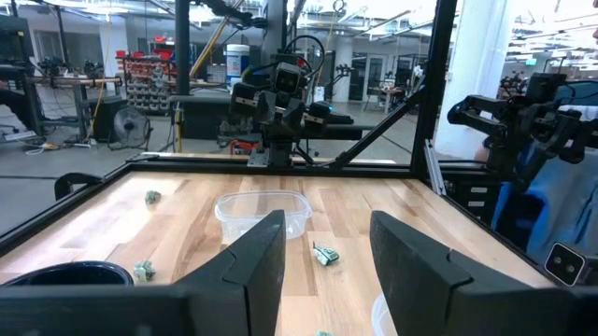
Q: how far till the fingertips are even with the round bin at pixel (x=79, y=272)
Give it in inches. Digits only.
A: 5
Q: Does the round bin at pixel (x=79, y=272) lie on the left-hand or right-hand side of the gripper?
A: left
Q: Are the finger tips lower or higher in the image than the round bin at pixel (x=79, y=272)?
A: higher
